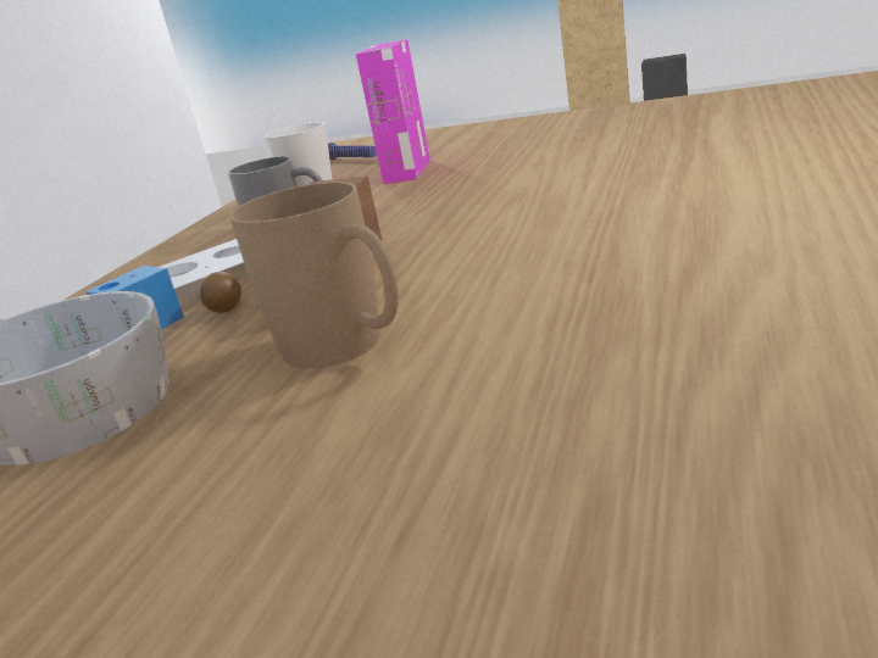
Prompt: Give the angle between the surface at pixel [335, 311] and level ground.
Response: 85°

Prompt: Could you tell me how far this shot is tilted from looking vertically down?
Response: 66°

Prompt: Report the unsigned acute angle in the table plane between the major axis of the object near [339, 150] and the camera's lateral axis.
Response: 42°

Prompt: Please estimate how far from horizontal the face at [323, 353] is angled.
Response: 81°

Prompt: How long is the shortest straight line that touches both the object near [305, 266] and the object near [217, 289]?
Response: 0.107 metres

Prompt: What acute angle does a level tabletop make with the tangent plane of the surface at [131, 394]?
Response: 80°

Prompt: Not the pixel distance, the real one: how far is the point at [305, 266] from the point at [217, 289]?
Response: 0.204 metres

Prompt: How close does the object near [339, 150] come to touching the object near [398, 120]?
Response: 0.081 metres

